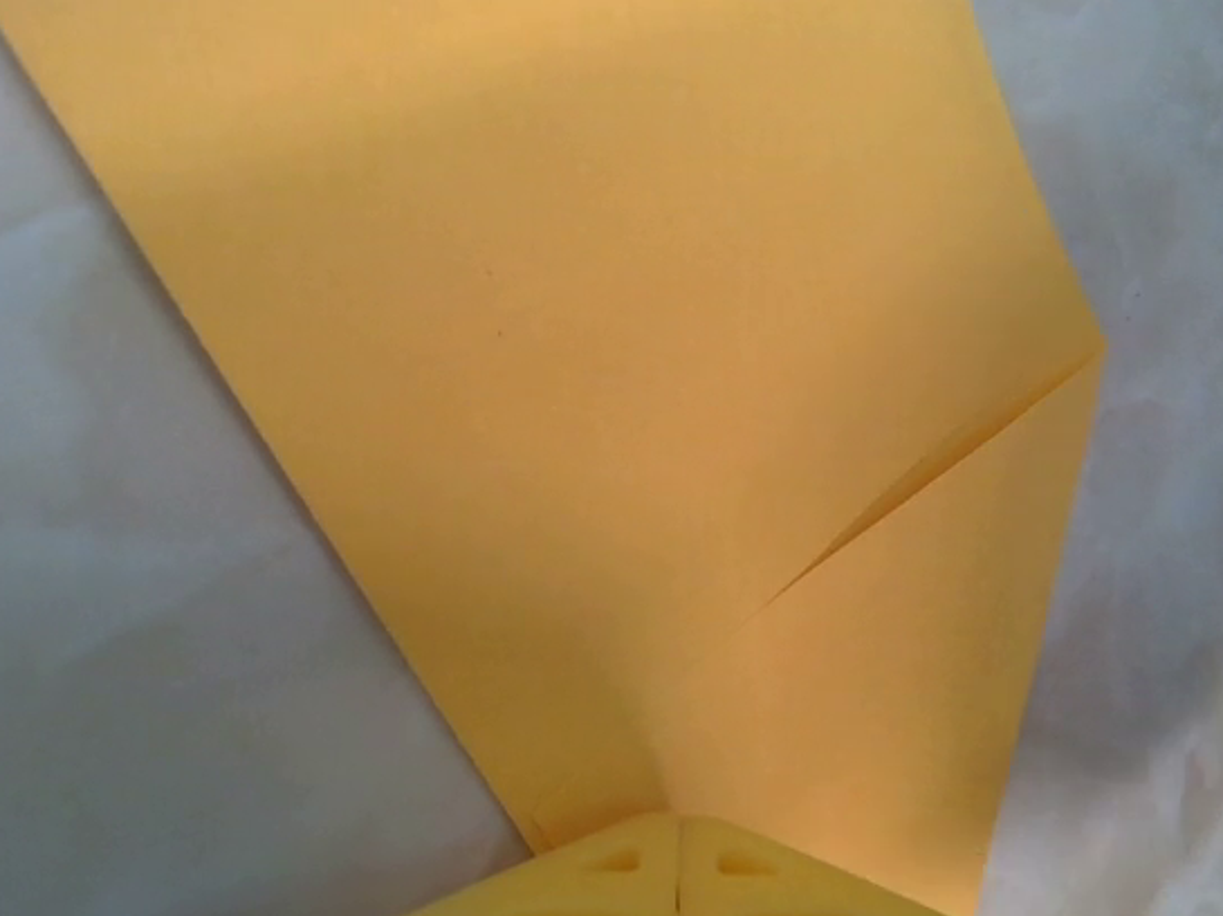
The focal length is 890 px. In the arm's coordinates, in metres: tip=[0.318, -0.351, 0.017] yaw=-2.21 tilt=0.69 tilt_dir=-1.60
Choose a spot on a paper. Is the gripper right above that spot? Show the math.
Paper: at (604, 301)
Spot straight below the gripper: (659, 848)
Error right in the picture ≈ -0.007 m
Error up in the picture ≈ 0.058 m
Picture right, in the arm's axes = (cos(yaw), sin(yaw)) = (cos(-2.21), sin(-2.21)) = (-0.597, -0.803)
Picture up, in the arm's axes = (-sin(yaw), cos(yaw)) = (0.803, -0.597)
Move = error right * picture right + error up * picture up = -0.007 * (-0.597, -0.803) + 0.058 * (0.803, -0.597) = (0.051, -0.029) m
Goal = tip + move = (0.318, -0.351) + (0.051, -0.029) = (0.369, -0.380) m
Distance to move = sqrt(0.051^2 + (-0.029)^2) = 0.059 m
Lined up (within 0.02 m)? 0.059 >= 0.02, so no
